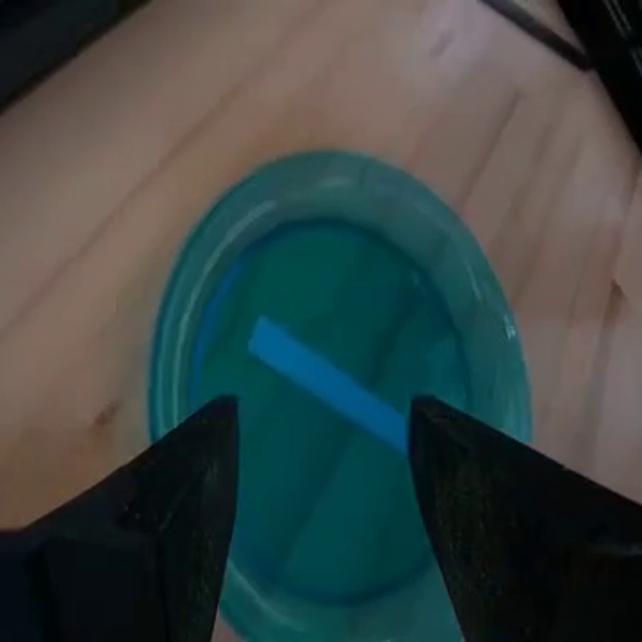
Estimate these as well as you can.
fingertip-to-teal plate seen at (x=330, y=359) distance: 2.7 in
